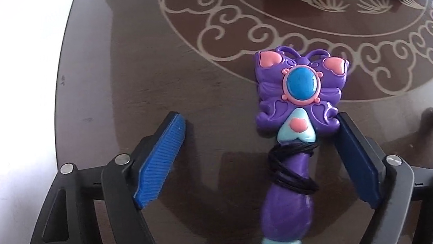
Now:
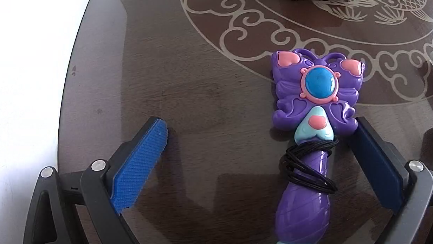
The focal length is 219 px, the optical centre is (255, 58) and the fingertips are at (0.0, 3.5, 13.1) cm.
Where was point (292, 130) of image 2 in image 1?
[275, 130]
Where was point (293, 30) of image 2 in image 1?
[271, 25]
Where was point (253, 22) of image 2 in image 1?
[231, 18]
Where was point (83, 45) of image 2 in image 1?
[70, 53]
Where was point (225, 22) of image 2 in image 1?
[203, 21]
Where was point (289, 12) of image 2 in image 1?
[267, 5]
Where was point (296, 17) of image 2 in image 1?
[274, 11]
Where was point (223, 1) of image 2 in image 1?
out of view
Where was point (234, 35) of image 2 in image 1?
[211, 34]
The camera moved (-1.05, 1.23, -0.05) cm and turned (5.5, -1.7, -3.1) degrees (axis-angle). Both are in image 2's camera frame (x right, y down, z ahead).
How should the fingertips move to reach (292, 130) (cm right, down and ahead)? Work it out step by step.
Match in image 1: (275, 130)
Lens distortion: small
With the camera's turn undone = (275, 130) rotated by (-5.5, 1.7, 3.1) degrees = (278, 156)
Parallax in y = 156 − 130 = 26 px
Pixels from centre = 156 − 58 = 98 px
Depth = (focal length × move down − pixels from centre × move ahead) / parallax = (219 × 1.23 − 98 × (-0.05)) / 26 = (269.37 − (-4.9)) / 26 = 274.27 / 26 = 10.5 cm
Right of the camera ≈ 1.8 cm
Down from the camera ≈ 3.6 cm
Offset = (right, down, depth) − fingertips = (1.8, 3.6, 10.5) − (0.0, 3.5, 13.1) = (1.8, 0.1, -2.6) cm
Between the fingers? maybe
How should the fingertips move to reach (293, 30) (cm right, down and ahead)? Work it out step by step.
Match in image 1: (271, 25)
Lens distortion: small
With the camera's turn undone = (271, 25) rotated by (-5.5, 1.7, 3.1) degrees = (279, 47)
Parallax in y = 47 − 30 = 17 px
Pixels from centre = 47 − 58 = -11 px
Depth = (focal length × move down − pixels from centre × move ahead) / parallax = (219 × 1.23 − (-11) × (-0.05)) / 17 = (269.37 − 0.55) / 17 = 268.82 / 17 = 15.8 cm
Right of the camera = (x − centre x) × depth / focal length = (293 − 255) × 15.8 / 219 = 2.7 cm
Down from the camera = (y − centre y) × depth / focal length = (30 − 58) × 15.8 / 219 = -2.0 cm
Offset = (right, down, depth) − fingertips = (2.7, -2.0, 15.8) − (0.0, 3.5, 13.1) = (2.7, -5.5, 2.7) cm
Between the fingers? no
